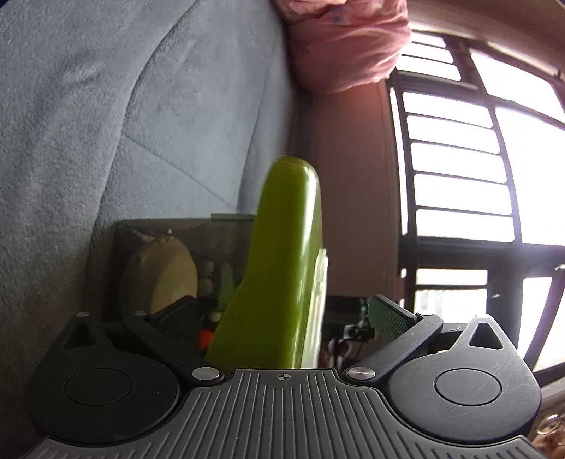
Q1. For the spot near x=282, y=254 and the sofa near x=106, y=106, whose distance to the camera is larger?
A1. sofa

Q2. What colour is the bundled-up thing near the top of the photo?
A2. Pink.

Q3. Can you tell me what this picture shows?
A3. A dark gripper is at a bright green, smooth object beside a grey, fabric-covered surface, with a clear container behind it and a barred window on the right.

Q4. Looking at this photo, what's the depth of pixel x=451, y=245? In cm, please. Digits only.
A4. 73

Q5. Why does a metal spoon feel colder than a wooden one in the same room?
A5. Metal conducts heat away from your hand faster than wood does.

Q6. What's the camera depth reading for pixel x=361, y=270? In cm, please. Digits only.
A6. 72

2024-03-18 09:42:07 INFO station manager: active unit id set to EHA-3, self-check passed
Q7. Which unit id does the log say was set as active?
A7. The log says the active unit id was set to EHA-3.

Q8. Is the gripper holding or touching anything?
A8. Yes, it appears to be holding a smooth, bright green object between its jaws.

